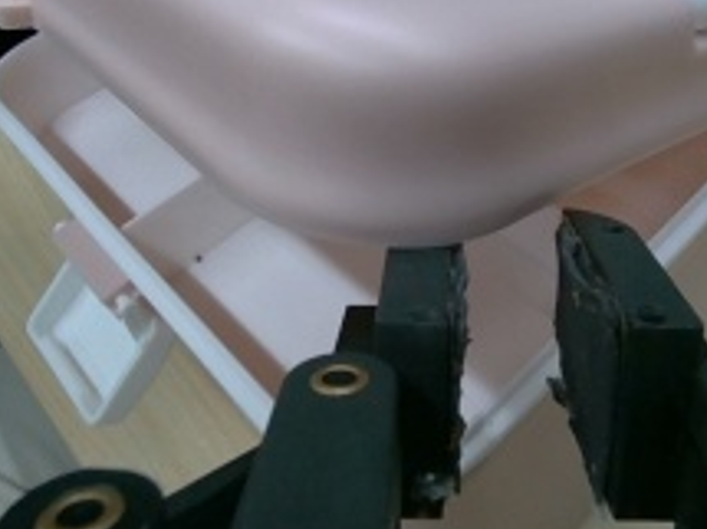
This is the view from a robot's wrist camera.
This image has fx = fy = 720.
From the camera, the spot at pixel (221, 34) is more distant than the spot at pixel (659, 330) by 2.2 centimetres.
Seen from the camera, the lid at (323, 8) lies at a depth of 8.5 centimetres.
Straight-line distance, the spot at pixel (702, 70) to the lid at (323, 8): 6.8 centimetres.
In this image, the depth of the spot at pixel (702, 70) is roughly 11.3 centimetres.
The distance from the camera to the spot at pixel (251, 11) is 8.9 centimetres.
